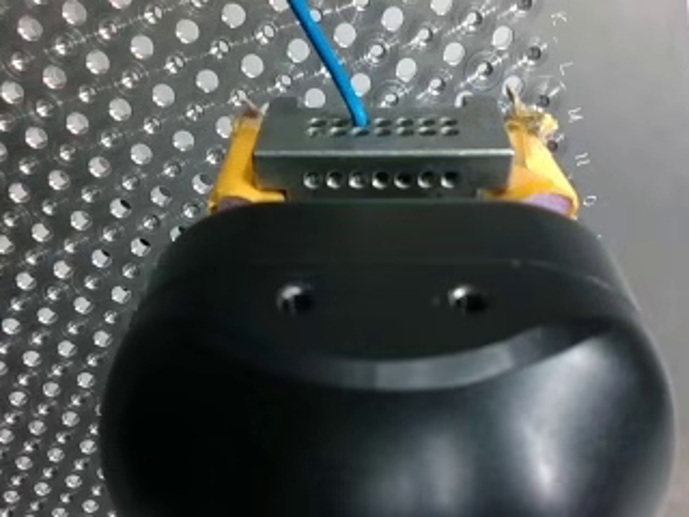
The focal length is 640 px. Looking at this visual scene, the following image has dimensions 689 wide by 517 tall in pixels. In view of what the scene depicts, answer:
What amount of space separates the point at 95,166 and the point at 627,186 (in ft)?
0.776

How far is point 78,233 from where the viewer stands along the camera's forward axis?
303 mm

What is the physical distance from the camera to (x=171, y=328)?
0.091 meters

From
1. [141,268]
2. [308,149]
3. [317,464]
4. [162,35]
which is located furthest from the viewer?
[141,268]

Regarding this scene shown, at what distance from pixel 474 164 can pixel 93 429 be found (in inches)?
11.30

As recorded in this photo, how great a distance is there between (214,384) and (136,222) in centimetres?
23.2

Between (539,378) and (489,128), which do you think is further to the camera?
(489,128)

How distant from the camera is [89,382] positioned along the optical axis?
342 mm

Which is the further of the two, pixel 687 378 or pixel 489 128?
pixel 687 378

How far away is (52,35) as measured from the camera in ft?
0.872

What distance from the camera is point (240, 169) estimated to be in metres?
0.154

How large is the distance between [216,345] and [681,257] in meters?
0.277

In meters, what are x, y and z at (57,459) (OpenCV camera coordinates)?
(-0.160, 0.112, 0.363)

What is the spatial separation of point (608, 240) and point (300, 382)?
0.827ft

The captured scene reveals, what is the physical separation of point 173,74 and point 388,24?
0.091m

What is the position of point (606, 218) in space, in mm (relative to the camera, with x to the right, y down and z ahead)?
(120, -18, 293)

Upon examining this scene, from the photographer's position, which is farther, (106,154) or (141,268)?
(141,268)

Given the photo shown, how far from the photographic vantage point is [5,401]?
346mm

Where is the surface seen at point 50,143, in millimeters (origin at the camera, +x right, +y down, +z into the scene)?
(-128, -50, 285)

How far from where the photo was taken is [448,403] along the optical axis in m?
0.081

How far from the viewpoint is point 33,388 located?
13.47 inches

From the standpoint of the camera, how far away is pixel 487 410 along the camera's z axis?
0.081 metres

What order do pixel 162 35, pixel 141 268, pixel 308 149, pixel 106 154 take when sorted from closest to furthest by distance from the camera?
pixel 308 149
pixel 162 35
pixel 106 154
pixel 141 268
